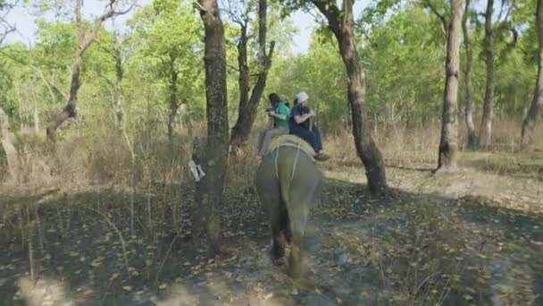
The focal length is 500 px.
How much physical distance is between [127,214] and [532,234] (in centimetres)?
583

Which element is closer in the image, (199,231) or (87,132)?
(199,231)

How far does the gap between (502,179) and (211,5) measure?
779cm

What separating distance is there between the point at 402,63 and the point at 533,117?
13.8 meters

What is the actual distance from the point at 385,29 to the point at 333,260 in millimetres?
24628

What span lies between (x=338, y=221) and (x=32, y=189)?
20.5ft

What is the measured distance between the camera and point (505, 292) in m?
4.71

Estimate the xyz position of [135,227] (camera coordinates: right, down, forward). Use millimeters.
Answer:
(-1938, 1061, 7129)

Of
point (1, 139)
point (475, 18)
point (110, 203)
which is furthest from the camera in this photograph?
point (475, 18)

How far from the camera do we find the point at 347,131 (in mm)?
15398

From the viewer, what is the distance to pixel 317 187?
204 inches

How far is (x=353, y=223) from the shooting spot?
23.8 ft

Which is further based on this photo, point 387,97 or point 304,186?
point 387,97

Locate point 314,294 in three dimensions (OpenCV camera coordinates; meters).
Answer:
(0.41, 1.33, 4.69)

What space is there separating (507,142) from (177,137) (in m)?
12.8

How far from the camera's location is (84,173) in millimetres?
10562

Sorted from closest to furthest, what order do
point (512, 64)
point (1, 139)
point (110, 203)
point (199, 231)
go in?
point (199, 231) < point (110, 203) < point (1, 139) < point (512, 64)

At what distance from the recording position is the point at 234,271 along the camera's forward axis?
17.3ft

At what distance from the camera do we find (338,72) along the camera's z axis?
35375mm

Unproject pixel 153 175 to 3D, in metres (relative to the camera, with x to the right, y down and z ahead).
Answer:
(-2.42, 0.47, 10.24)

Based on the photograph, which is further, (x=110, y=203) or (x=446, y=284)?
(x=110, y=203)

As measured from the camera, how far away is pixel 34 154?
1091 centimetres

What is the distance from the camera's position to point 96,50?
107 ft
